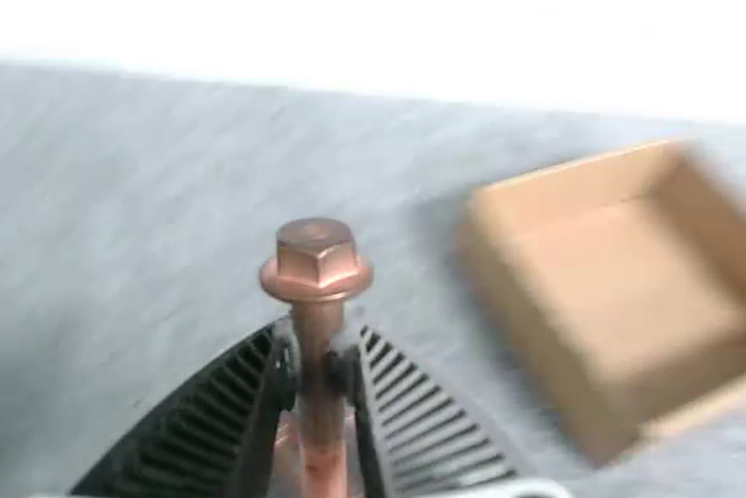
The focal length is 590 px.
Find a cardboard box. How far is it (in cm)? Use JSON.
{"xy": [606, 258], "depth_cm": 37.9}
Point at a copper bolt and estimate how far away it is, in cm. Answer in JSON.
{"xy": [317, 270], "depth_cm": 10.7}
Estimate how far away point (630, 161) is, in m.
0.366
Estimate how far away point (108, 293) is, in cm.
33.3
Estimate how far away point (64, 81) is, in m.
0.442
